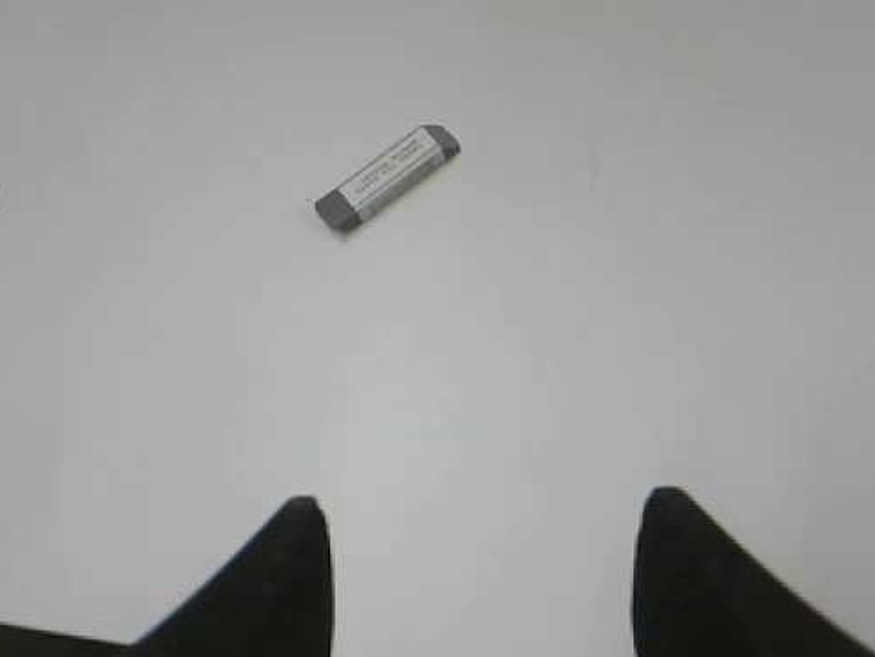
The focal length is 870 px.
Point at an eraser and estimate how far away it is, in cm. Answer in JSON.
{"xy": [428, 146], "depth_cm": 35.4}
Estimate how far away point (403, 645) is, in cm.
30.3
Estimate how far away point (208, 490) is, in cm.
32.8
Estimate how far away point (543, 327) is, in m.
0.334
